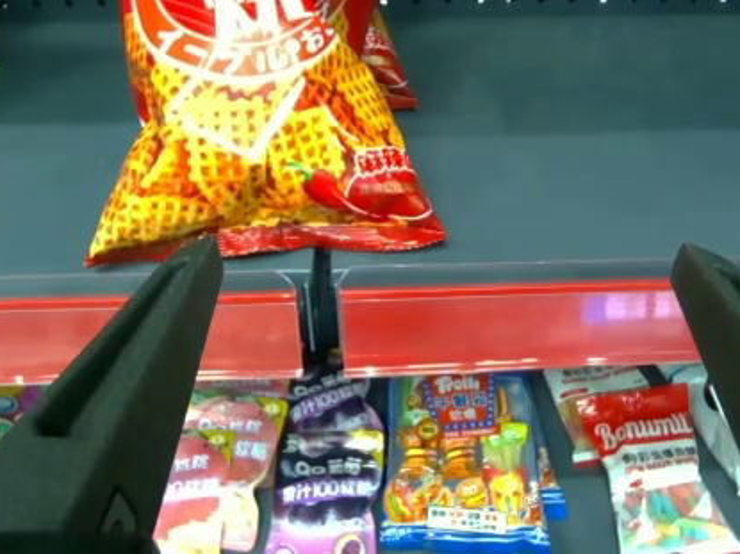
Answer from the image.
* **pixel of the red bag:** (257,100)
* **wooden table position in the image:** Wooden table not found
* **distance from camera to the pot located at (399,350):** Not in frame
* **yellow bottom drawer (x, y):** No yellow bottom drawer visible
